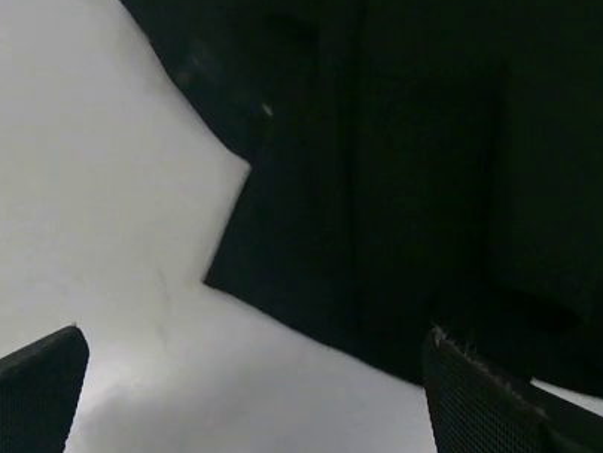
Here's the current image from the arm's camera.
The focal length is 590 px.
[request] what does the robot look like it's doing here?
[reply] It seems to be handling a dark piece of fabric or clothing on a pale surface, maybe to fold or straighten it.
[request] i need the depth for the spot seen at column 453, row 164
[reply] It's roughly 385 mm from the lens.
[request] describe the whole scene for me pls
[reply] A dark, nearly black piece of fabric, possibly a garment, lies on a pale, slightly shiny surface and fills most of the upper right. Two dark, ridged gripper fingers show at the bottom left and bottom right. The picture is a bit blurry and the fabric is too dark to show much detail.
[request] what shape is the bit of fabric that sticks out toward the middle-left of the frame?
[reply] a pointed corner with straight edges
